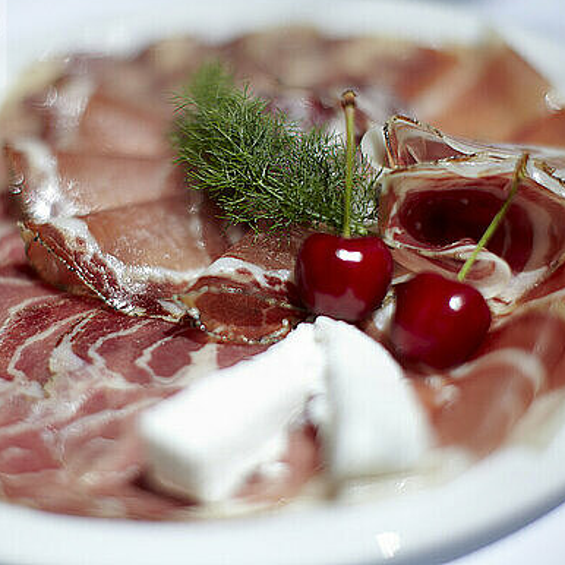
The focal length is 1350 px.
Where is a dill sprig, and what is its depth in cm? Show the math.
Pixel: (267, 160)
Edge pixels: (176, 103), (371, 223)
Size in the image = sqrt((371 - 176)^2 + (223 - 103)^2) = 229 px
Real size ≈ 6.4 cm
Depth = focal length * real size / size in the image = 1350 * 6.4 / 229 = 37.7 cm
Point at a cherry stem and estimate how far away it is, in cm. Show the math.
Pixel: (349, 157)
Edge pixels: (347, 236), (349, 90)
Size in the image = sqrt((349 - 347)^2 + (236 - 90)^2) = 146 px
Real size ≈ 3.8 cm
Depth = focal length * real size / size in the image = 1350 * 3.8 / 146 = 35.1 cm
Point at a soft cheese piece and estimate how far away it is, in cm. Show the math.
Pixel: (232, 419)
Edge pixels: (154, 480), (319, 349)
Size in the image = sqrt((319 - 154)^2 + (480 - 349)^2) = 211 px
Real size ≈ 4.8 cm
Depth = focal length * real size / size in the image = 1350 * 4.8 / 211 = 30.7 cm
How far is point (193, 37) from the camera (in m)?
0.47
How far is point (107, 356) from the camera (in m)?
0.34
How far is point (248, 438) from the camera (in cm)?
30.5
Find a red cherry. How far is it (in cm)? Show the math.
Pixel: (438, 321)
Edge pixels: (394, 315), (489, 327)
Size in the image = sqrt((489 - 394)^2 + (327 - 315)^2) = 96 px
Real size ≈ 2.3 cm
Depth = focal length * real size / size in the image = 1350 * 2.3 / 96 = 32.3 cm
